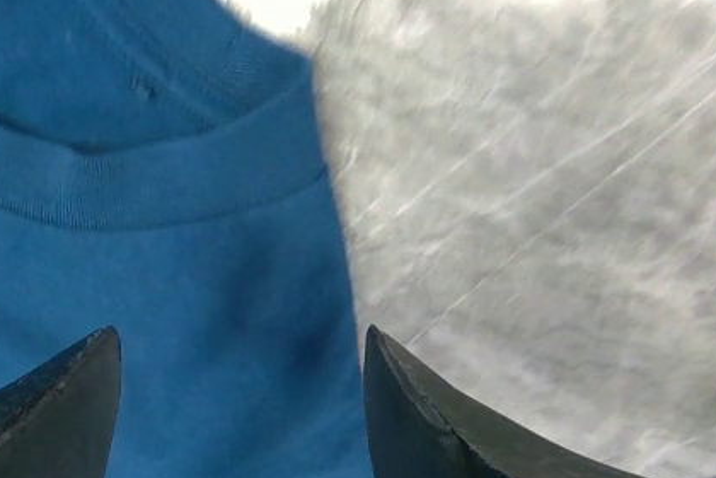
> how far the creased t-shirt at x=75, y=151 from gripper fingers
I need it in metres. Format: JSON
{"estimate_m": 0.068}
